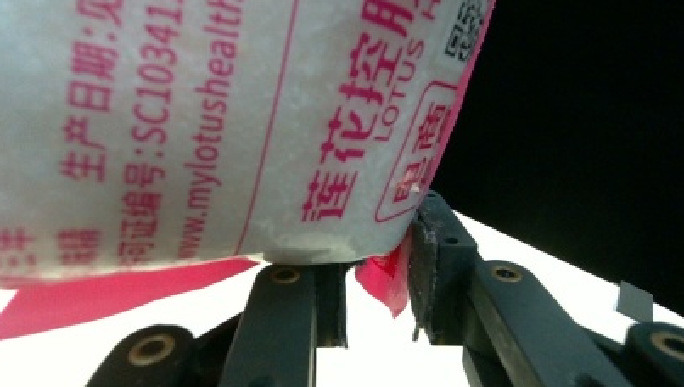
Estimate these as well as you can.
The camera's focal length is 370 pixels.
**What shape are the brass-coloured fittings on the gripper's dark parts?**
They are round, like small rings.

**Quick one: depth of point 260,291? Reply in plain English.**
In camera coordinates, point 260,291 has a depth of 6.6 centimetres.

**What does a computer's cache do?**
It keeps recently or often used data close at hand so it can be fetched more quickly.

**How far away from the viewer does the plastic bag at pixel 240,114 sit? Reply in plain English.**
The range from the camera to the plastic bag at pixel 240,114 is 4.9 centimetres.

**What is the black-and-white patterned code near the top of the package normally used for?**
Scanning with a phone or reader

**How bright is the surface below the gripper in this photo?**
It is so bright that it looks washed out to plain white.

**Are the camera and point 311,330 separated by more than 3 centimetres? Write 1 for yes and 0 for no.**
1

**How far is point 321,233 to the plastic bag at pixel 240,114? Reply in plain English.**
The straight-line distance between point 321,233 and the plastic bag at pixel 240,114 is 2.7 centimetres.

